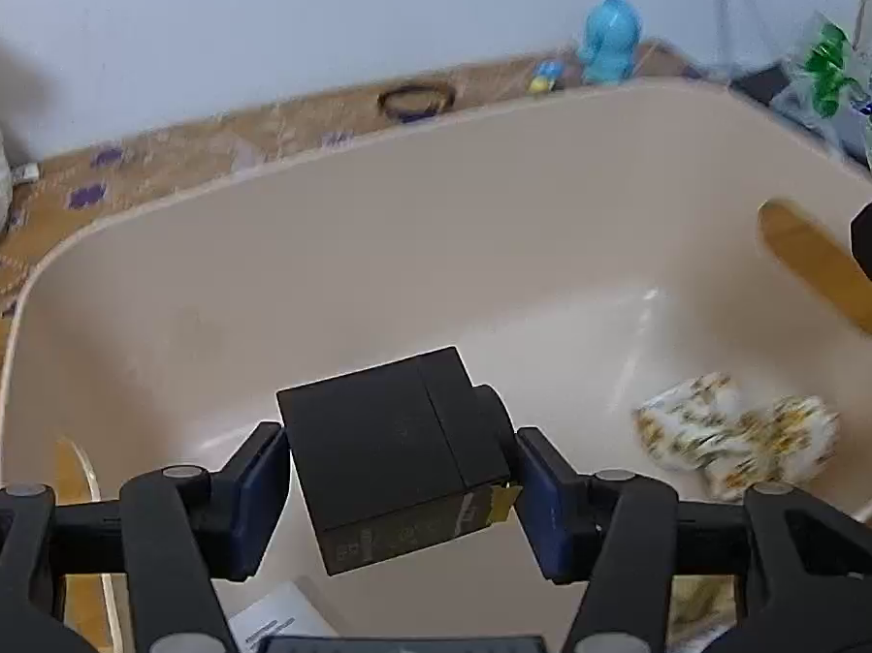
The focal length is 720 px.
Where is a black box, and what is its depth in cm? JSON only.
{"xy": [397, 455], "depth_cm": 13.1}
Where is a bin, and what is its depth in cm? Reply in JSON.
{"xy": [305, 257], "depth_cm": 28.9}
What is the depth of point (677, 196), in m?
0.326
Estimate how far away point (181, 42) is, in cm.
53.2
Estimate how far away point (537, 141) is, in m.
0.302
